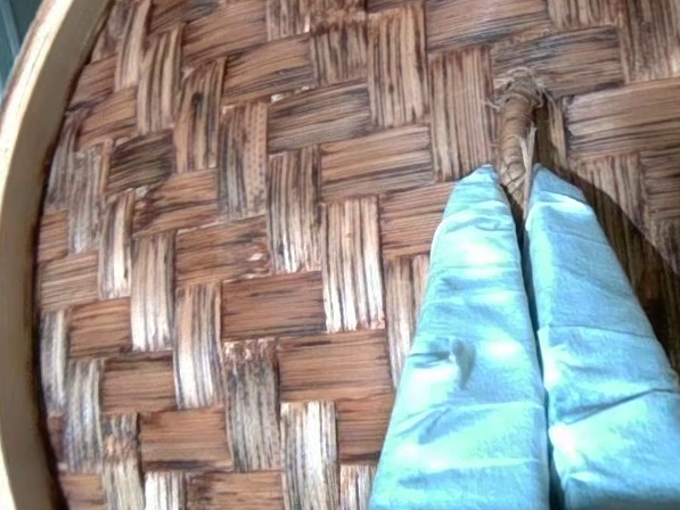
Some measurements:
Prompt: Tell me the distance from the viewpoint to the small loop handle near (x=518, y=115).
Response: 15.0 centimetres

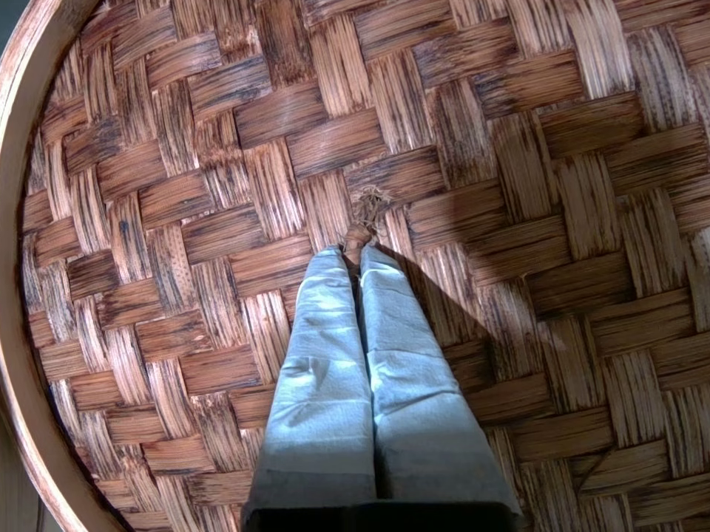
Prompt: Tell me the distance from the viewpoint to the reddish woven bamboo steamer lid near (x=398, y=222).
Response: 12.9 centimetres

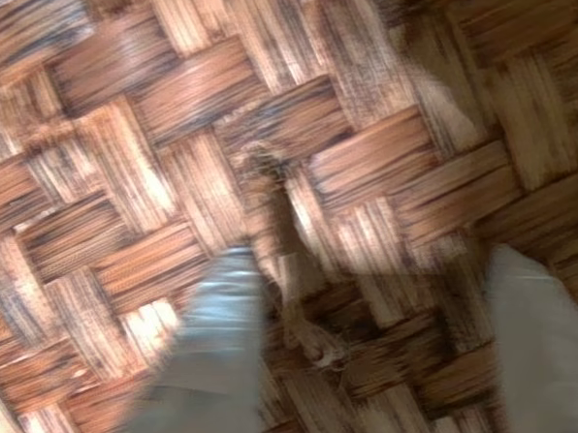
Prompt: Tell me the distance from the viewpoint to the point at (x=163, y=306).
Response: 13.9 centimetres

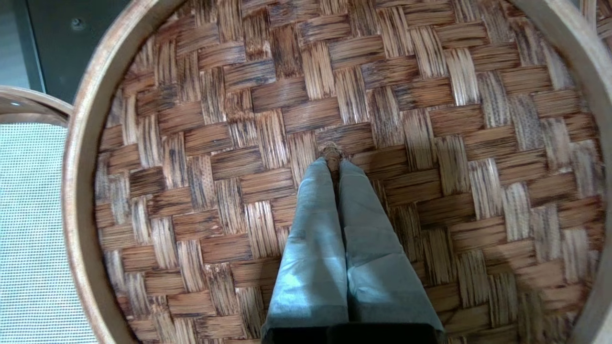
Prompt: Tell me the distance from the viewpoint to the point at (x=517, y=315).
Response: 15.1 centimetres

